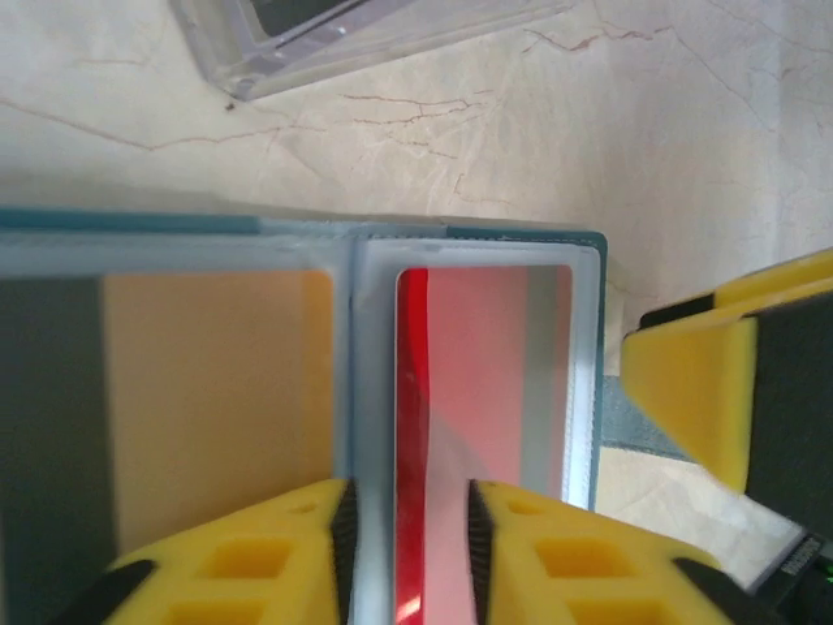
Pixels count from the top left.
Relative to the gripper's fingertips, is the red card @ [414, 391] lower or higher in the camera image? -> higher
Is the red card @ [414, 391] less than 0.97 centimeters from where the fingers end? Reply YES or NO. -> NO
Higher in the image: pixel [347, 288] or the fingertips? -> pixel [347, 288]
